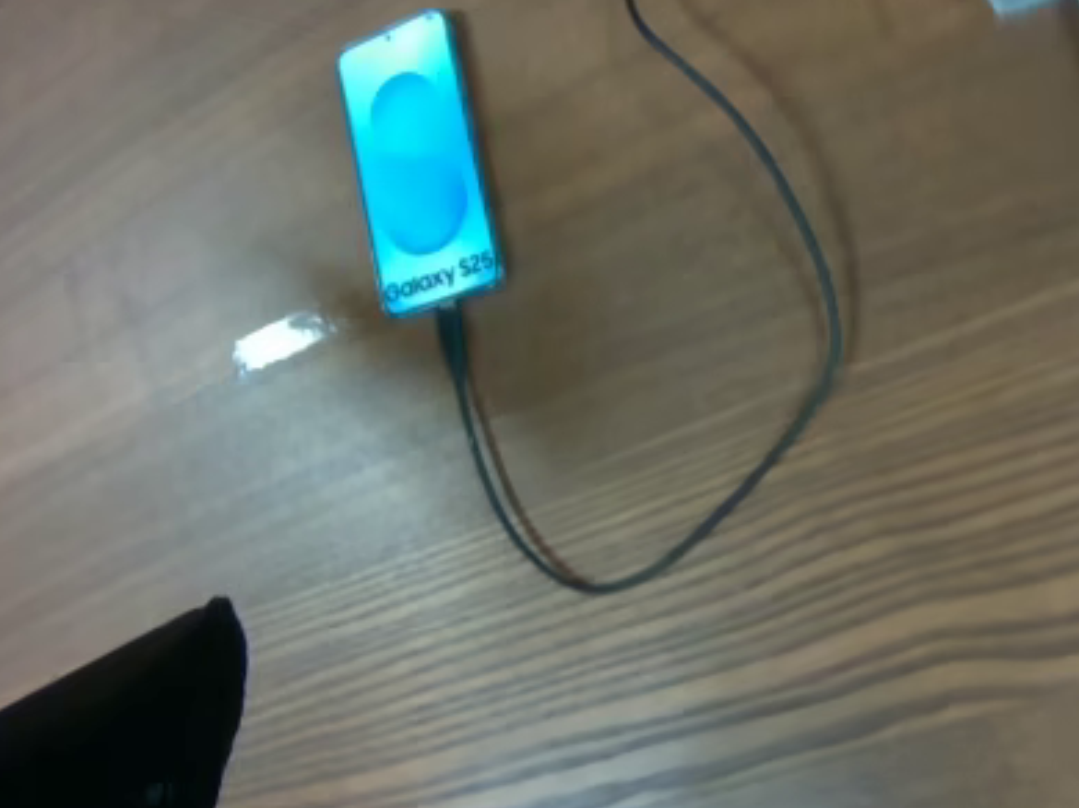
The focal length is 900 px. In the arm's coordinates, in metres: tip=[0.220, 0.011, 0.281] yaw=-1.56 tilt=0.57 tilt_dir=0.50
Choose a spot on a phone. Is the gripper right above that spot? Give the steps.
Phone: pixel (427, 214)
Spot straight below the gripper: (879, 455)
Offset right in the image ≈ -0.217 m
Offset up in the image ≈ 0.112 m
Image right, in the arm's axes = (cos(yaw), sin(yaw)) = (cos(-1.56), sin(-1.56)) = (0.011, -1.000)
Image up, in the arm's axes = (-sin(yaw), cos(yaw)) = (1.000, 0.011)
Move = offset right * image right + offset up * image up = -0.217 * (0.011, -1.000) + 0.112 * (1.000, 0.011) = (0.110, 0.218) m
New position = tip + move = (0.220, 0.011) + (0.110, 0.218) = (0.330, 0.229) m
Length of the move = sqrt(0.110^2 + 0.218^2) = 0.244 m
Lined up (within 0.02 m)? 0.244 >= 0.02, so no
